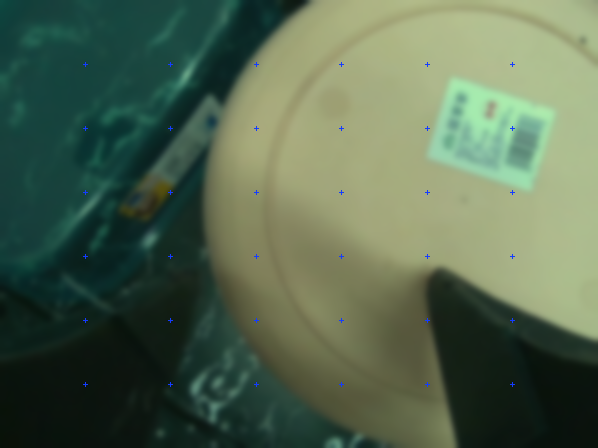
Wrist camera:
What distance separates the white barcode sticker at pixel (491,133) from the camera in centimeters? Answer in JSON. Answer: {"answer_cm": 14.9}
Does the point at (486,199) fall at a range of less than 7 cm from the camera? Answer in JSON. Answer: {"answer": false}
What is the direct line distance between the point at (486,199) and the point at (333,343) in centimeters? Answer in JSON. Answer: {"answer_cm": 7.9}
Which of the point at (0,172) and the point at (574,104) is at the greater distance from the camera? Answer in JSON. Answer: {"answer": "point at (0,172)"}
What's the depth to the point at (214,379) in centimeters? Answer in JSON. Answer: {"answer_cm": 39.5}
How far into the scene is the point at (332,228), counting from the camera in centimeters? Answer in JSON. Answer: {"answer_cm": 14.9}
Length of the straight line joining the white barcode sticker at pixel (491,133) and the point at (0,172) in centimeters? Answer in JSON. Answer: {"answer_cm": 44.4}
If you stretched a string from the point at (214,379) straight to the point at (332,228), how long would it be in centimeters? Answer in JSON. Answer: {"answer_cm": 30.2}
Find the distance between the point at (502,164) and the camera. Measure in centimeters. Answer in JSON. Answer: {"answer_cm": 14.8}
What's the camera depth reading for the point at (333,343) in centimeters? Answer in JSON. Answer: {"answer_cm": 14.7}
